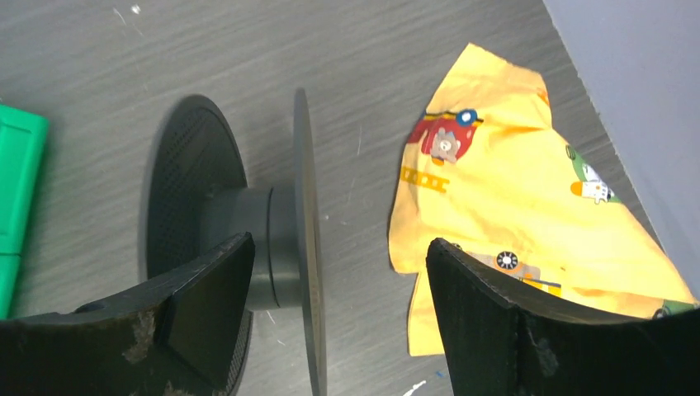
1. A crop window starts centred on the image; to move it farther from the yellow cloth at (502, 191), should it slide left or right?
Left.
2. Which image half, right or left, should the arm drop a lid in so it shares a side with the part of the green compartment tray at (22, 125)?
Left.
